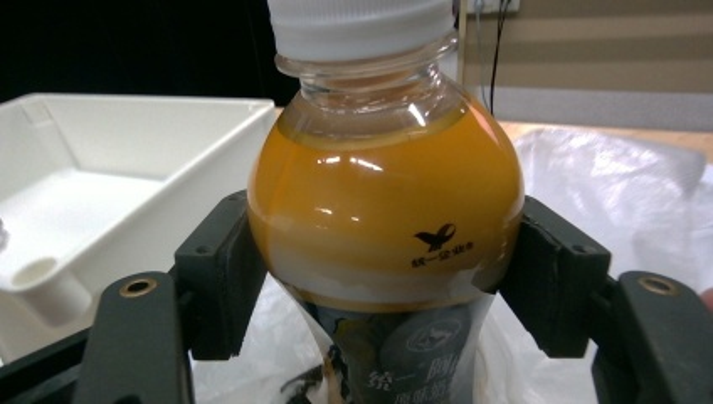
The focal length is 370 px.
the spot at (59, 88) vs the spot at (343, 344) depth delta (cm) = 100
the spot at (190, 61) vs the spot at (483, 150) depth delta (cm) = 139
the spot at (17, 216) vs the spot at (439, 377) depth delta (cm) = 25
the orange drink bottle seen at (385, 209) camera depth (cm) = 6
